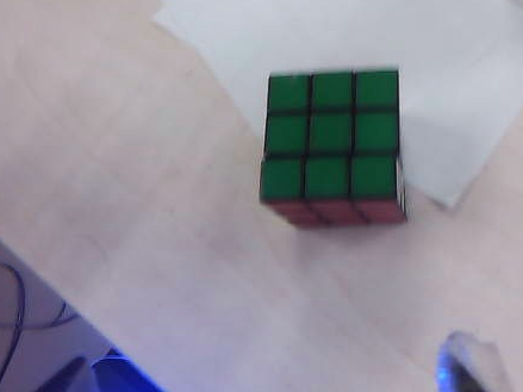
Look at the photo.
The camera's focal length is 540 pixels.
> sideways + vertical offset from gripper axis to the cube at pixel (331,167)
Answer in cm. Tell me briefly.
Shift 1.3cm right and 3.9cm down.
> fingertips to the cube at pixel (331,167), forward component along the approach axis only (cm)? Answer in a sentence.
For the fingertips to be even with the cube at pixel (331,167), the arm must advance 12.3cm.
